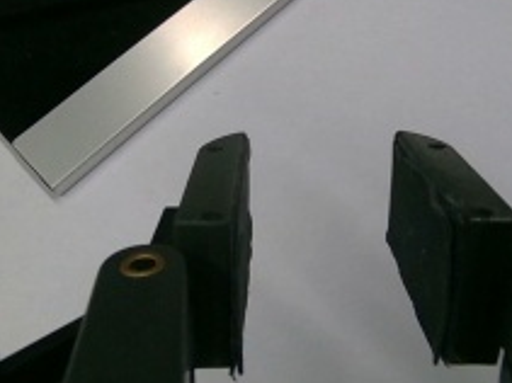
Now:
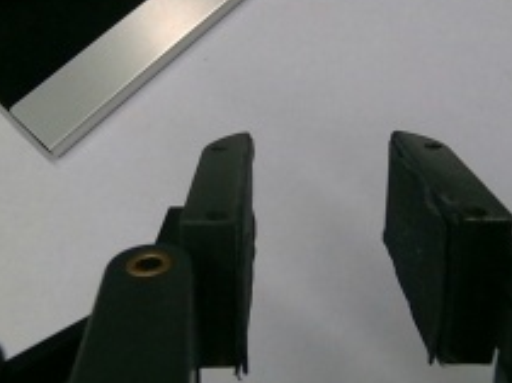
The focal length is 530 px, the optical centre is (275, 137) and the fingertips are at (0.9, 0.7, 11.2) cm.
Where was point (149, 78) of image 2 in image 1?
[156, 113]
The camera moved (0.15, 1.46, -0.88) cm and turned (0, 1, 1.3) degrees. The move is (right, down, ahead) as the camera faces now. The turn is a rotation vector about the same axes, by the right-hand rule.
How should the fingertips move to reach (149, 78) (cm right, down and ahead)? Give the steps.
In image 1: (156, 113)
Lens distortion: small
Corrected for the turn = (156, 113) rotated by (0, -1, -1.3) degrees = (146, 116)
Parallax in y = 116 - 78 = 38 px
Pixels from centre = 116 - 137 = -21 px
Depth = (focal length * move down - pixels from centre * move ahead) / parallax = (530 * 1.46 - (-21) * (-0.88)) / 38 = (773.8 - 18.48) / 38 = 755.32 / 38 = 19.9 cm
Right of the camera = (x - centre x) * depth / focal length = (149 - 275) * 19.9 / 530 = -4.7 cm
Down from the camera = (y - centre y) * depth / focal length = (78 - 137) * 19.9 / 530 = -2.2 cm
From the fingertips = (right, down, depth) - fingertips = (-4.7, -2.2, 19.9) - (0.9, 0.7, 11.2) = (-5.6, -2.9, 8.7) cm
Between the fingers? no
